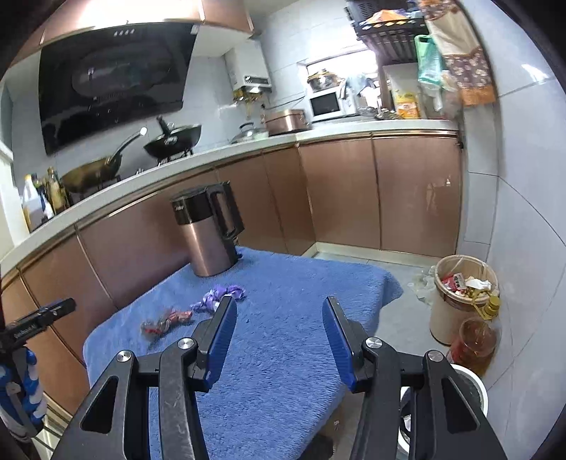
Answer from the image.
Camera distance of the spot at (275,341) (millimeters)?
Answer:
Roughly 343 millimetres from the viewpoint.
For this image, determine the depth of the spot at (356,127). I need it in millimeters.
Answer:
928 millimetres.
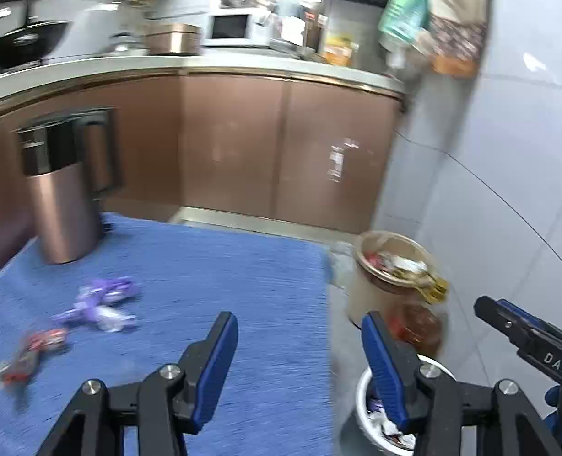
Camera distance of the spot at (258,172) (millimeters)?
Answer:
Roughly 1200 millimetres from the viewpoint.
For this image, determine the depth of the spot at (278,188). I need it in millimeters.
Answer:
1226 millimetres.
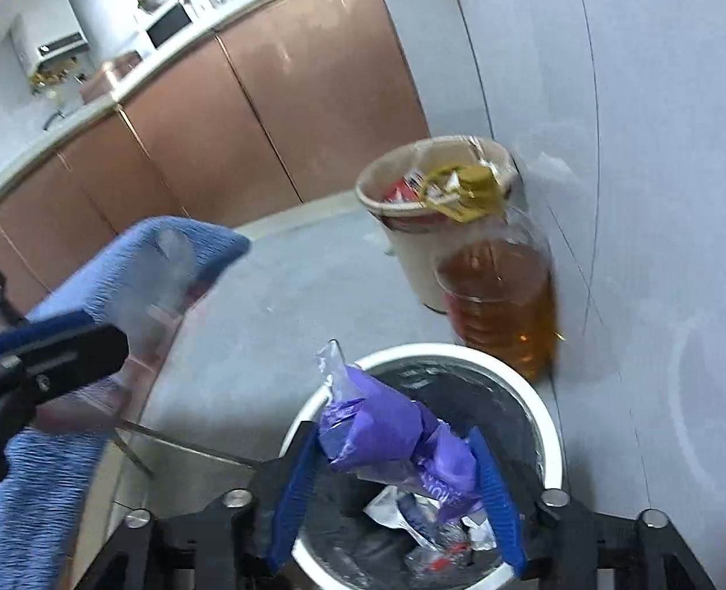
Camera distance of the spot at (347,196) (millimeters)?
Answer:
Roughly 1109 millimetres from the viewpoint.
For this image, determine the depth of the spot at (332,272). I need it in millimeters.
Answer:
960 millimetres.
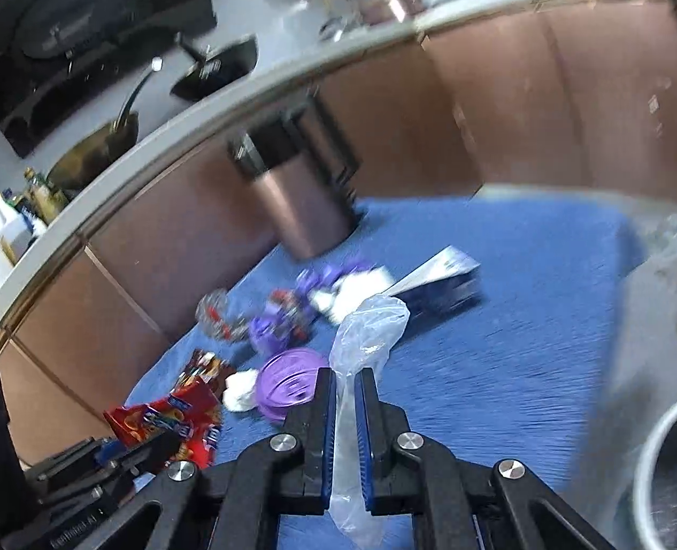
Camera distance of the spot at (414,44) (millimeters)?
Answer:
Roughly 902 millimetres from the viewpoint.
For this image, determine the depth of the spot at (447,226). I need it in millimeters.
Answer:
427 millimetres.
